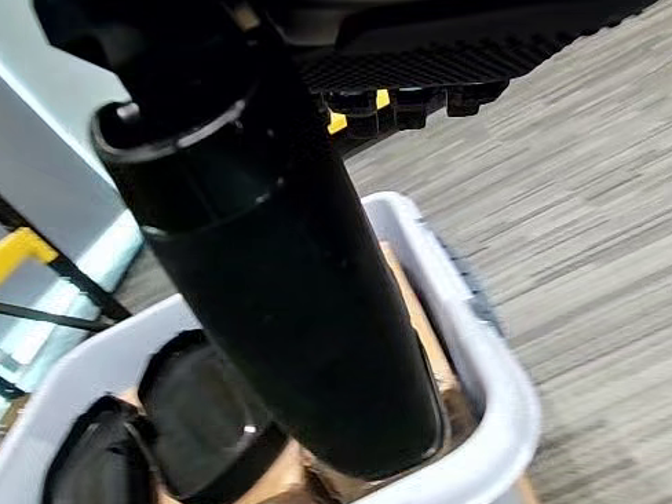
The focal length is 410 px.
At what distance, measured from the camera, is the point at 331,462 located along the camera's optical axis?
0.091 m

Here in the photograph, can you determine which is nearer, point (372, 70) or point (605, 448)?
point (372, 70)

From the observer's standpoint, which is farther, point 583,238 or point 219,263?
point 583,238

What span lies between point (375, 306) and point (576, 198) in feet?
3.998

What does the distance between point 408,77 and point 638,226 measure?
1073 mm

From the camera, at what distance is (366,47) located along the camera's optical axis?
0.058 meters

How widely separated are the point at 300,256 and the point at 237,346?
0.019 meters

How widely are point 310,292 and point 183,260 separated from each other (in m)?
0.019

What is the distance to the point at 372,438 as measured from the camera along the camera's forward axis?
0.086 metres

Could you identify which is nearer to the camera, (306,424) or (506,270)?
(306,424)

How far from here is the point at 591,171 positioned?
1149 mm

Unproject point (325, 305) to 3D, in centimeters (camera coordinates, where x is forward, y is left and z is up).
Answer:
(6.8, 0.2, -0.8)

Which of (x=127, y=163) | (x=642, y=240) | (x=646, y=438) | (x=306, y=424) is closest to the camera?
(x=127, y=163)

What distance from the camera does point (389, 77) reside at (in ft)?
0.226

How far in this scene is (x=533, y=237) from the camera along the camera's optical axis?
3.492 feet

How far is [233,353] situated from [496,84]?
74 millimetres

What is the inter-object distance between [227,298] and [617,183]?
1.262 meters

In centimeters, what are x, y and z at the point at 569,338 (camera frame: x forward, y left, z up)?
(77.9, -45.7, -16.9)

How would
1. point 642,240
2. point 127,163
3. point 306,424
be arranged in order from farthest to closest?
point 642,240 → point 306,424 → point 127,163

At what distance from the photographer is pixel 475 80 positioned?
0.067 meters

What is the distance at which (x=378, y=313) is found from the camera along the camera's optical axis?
0.074 m

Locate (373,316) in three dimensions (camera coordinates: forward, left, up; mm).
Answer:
(74, -7, -11)

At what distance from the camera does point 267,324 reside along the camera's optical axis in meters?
0.067
